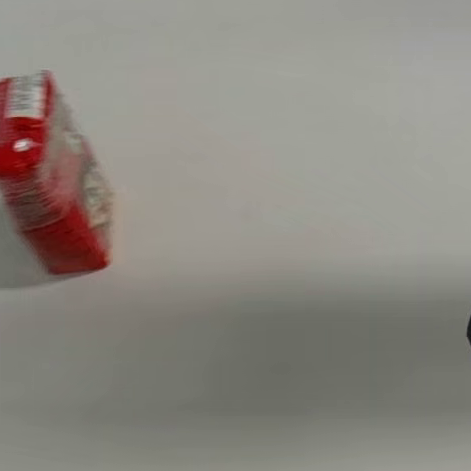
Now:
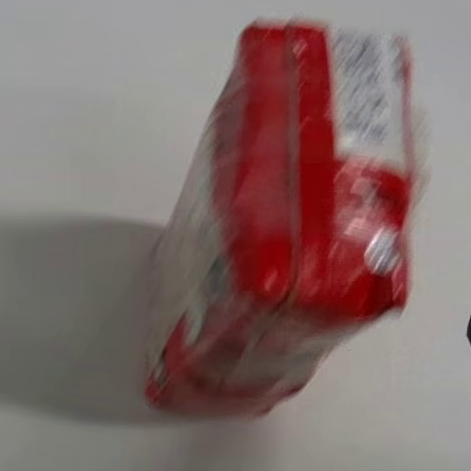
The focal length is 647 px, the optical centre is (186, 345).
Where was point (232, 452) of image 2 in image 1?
[94, 289]
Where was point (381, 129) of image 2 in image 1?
[26, 97]
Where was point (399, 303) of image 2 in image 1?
[36, 156]
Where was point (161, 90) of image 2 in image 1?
hidden
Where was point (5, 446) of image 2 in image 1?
out of view
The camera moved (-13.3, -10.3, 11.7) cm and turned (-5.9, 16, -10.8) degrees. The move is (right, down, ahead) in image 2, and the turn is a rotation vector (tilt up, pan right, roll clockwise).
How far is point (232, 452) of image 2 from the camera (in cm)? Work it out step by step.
Same point in image 1: (94, 289)
Lens distortion: small
With the camera's turn undone = (94, 289) rotated by (5.9, -16, 10.8) degrees = (-85, 177)
Disparity in x = -85 − 232 = -317 px
Pixels from centre = -85 − 186 = -271 px
Depth = (focal length × move right − pixels from centre × move ahead) ÷ disparity = (647 × (-13.3) − (-271) × 11.7) ÷ (-317) = (-8605.1 − (-3170.7)) ÷ (-317) = -5434.4 ÷ (-317) = 17.1 cm
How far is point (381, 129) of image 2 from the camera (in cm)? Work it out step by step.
Same point in image 1: (26, 97)
Lens distortion: small
With the camera's turn undone = (26, 97) rotated by (5.9, -16, 10.8) degrees = (-132, -65)
Disparity in x = -132 − 381 = -513 px
Pixels from centre = -132 − 186 = -318 px
Depth = (focal length × move right − pixels from centre × move ahead) ÷ disparity = (647 × (-13.3) − (-318) × 11.7) ÷ (-513) = (-8605.1 − (-3720.6)) ÷ (-513) = -4884.5 ÷ (-513) = 9.5 cm
